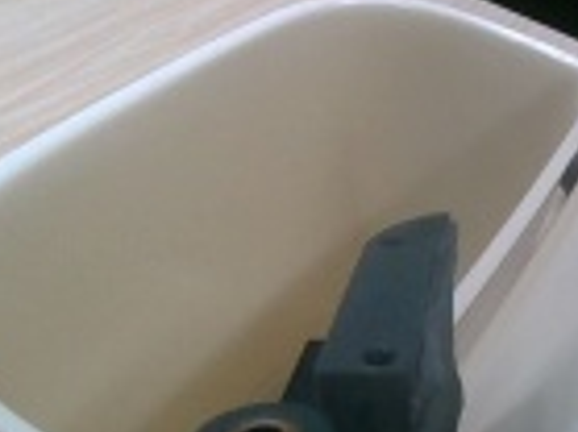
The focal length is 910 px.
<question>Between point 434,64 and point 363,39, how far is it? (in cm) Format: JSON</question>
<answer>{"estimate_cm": 1.9}</answer>
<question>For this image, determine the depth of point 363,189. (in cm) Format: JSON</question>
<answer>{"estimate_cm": 24.9}</answer>
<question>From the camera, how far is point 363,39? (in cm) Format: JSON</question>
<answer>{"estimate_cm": 22.9}</answer>
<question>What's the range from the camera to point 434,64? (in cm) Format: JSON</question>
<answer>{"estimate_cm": 23.1}</answer>
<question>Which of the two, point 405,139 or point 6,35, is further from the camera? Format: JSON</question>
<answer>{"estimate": "point 6,35"}</answer>
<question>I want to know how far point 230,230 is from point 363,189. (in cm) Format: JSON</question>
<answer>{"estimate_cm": 4.7}</answer>
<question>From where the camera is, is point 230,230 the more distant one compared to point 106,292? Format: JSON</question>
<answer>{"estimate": true}</answer>
